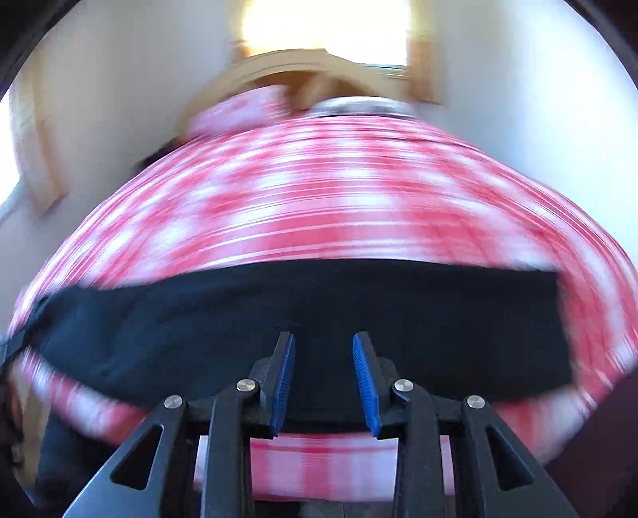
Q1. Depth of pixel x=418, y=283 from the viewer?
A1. 195 mm

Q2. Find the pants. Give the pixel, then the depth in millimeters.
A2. x=302, y=318, 186 mm

